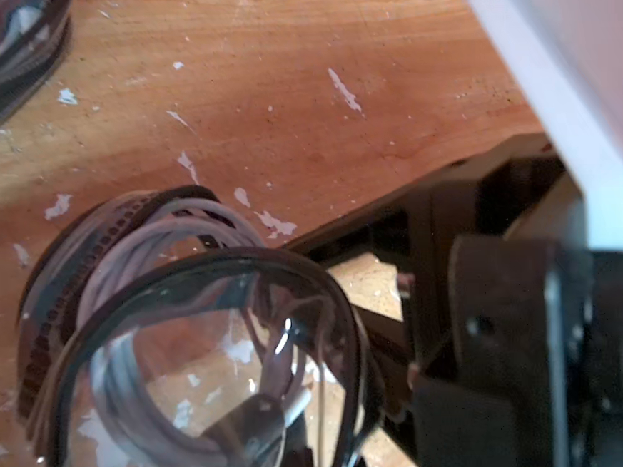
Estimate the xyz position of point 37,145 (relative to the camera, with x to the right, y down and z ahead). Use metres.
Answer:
(-0.105, -0.033, 0.189)

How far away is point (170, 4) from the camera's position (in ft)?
0.77

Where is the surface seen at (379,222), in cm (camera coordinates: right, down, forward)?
(1.9, -0.3, 12.8)

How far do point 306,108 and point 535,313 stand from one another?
0.671 ft

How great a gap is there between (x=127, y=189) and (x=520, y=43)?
16.6 centimetres

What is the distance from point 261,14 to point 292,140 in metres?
0.07

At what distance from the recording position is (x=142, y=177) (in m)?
0.20

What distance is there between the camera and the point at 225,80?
9.27 inches

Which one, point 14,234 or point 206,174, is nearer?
point 14,234

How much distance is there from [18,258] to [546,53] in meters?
0.18

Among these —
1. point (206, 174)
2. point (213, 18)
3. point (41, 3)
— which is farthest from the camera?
point (213, 18)

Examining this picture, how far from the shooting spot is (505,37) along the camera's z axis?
7.4cm

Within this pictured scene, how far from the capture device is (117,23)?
8.61 inches

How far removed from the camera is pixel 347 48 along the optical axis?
28.0 centimetres

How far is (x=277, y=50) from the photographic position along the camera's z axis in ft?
0.84

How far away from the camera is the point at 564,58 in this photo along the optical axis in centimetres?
7.4

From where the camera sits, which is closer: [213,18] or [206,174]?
[206,174]

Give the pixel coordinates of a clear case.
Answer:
[191, 386]
